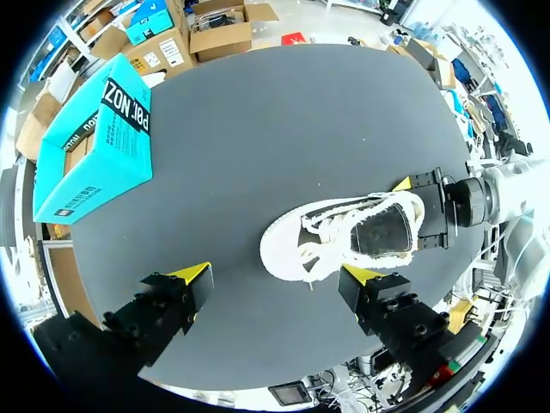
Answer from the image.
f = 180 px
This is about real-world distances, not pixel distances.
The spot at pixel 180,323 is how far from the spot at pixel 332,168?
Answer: 0.272 meters
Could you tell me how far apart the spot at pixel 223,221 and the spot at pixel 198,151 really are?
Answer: 0.122 meters
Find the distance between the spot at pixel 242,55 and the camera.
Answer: 0.298 meters
